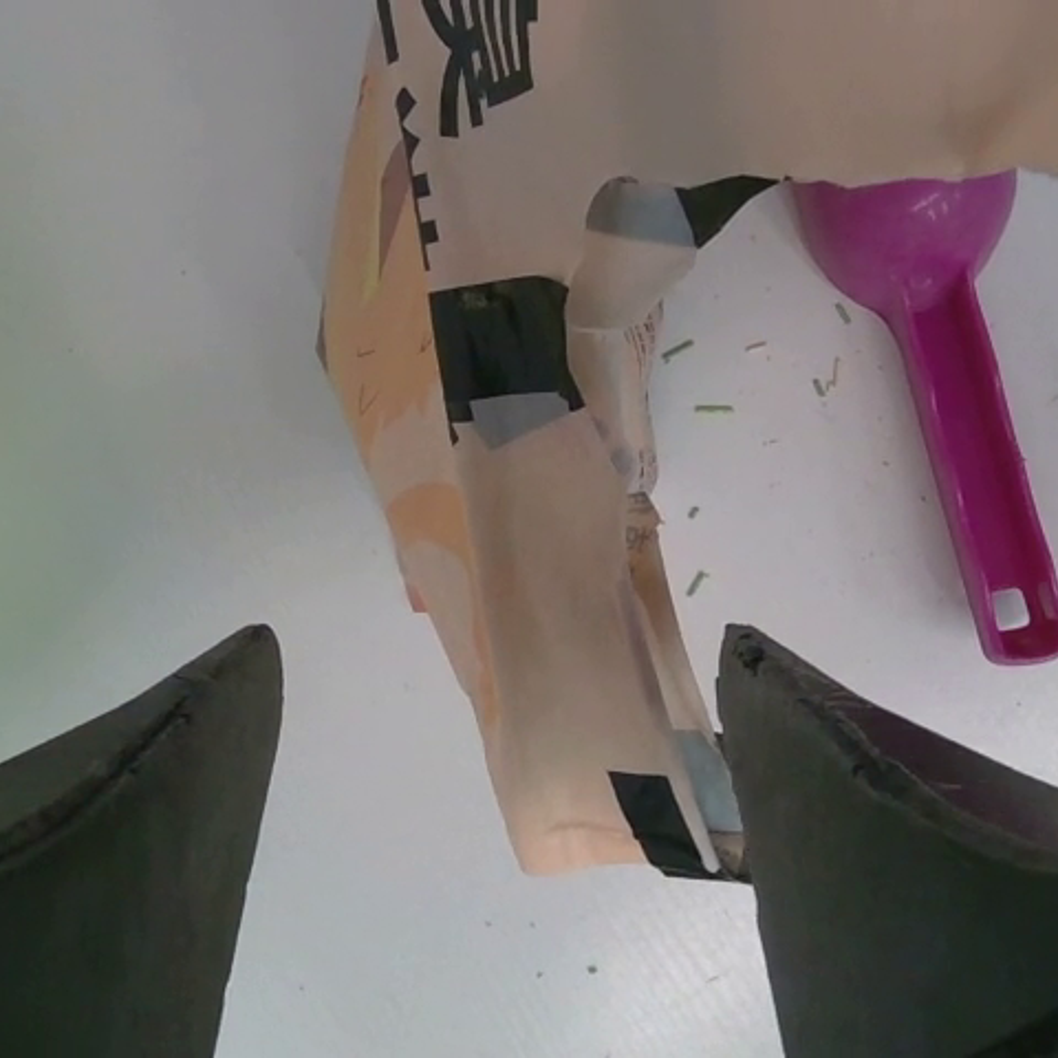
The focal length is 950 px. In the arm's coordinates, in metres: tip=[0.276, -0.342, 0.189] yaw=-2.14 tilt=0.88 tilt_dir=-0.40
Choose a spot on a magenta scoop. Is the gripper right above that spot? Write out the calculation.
Magenta scoop: at (902, 236)
Where the gripper would land: (516, 633)
Error right in the picture ≈ 0.088 m
Error up in the picture ≈ 0.099 m
Picture right, in the arm's axes = (cos(yaw), sin(yaw)) = (cos(-2.14), sin(-2.14)) = (-0.539, -0.842)
Picture up, in the arm's axes = (-sin(yaw), cos(yaw)) = (0.842, -0.539)
Move = error right × picture right + error up × picture up = 0.088 × (-0.539, -0.842) + 0.099 × (0.842, -0.539) = (0.036, -0.127) m
Goal = tip + move = (0.276, -0.342) + (0.036, -0.127) = (0.312, -0.469) m
Distance to move = √(0.036² + (-0.127)²) = 0.132 m
Lined up (within 0.02 m)? 0.132 ≥ 0.02, so no
